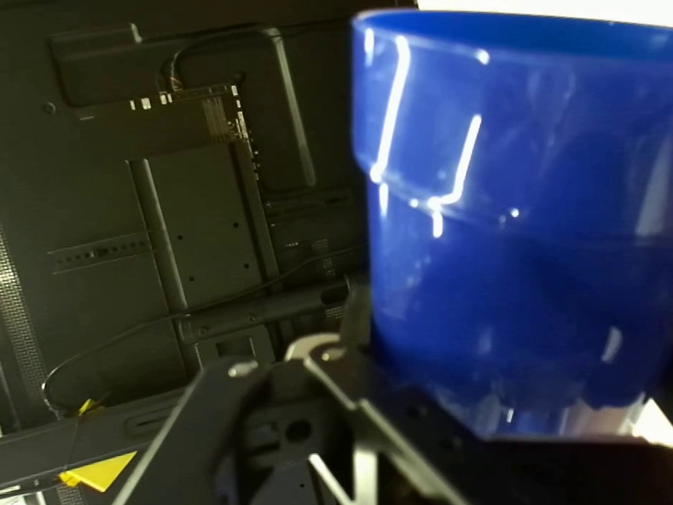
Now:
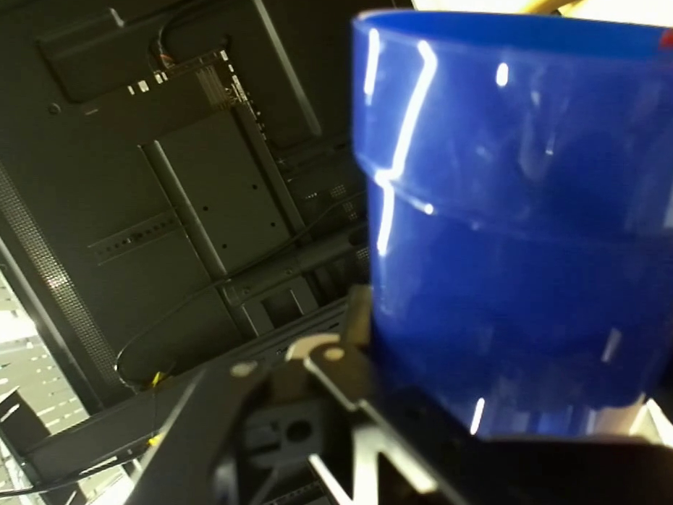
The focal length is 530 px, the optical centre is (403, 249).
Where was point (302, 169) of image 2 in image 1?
[288, 216]
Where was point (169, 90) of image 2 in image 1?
[171, 113]
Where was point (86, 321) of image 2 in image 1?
[24, 330]
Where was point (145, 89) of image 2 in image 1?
[147, 107]
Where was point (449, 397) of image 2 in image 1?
moved
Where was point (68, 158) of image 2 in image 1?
[50, 159]
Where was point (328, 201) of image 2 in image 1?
[307, 253]
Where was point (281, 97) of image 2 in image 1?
[283, 141]
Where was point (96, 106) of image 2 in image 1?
[93, 114]
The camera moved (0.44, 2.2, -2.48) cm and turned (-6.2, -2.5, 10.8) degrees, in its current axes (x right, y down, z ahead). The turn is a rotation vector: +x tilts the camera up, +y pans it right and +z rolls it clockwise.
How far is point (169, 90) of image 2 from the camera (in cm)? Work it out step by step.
In image 1: (171, 113)
Lens distortion: small
Corrected for the turn = (171, 113) rotated by (6.2, 2.5, -10.8) degrees = (165, 98)
Disparity in y = 98 - 90 = 8 px, too small to triangulate
Depth ~ 96.2 cm
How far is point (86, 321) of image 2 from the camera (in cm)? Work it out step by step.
In image 1: (24, 330)
Lens distortion: small
Corrected for the turn = (24, 330) rotated by (6.2, 2.5, -10.8) degrees = (79, 335)
Disparity in y = 335 - 321 = 14 px
Pixels from centre = 335 - 249 = 86 px
Depth = (focal length * move down - pixels from centre * move ahead) / disparity = (530 * 2.2 - 86 * (-2.48)) / 14 = (1166 - (-213.28)) / 14 = 1379.28 / 14 = 98.5 cm
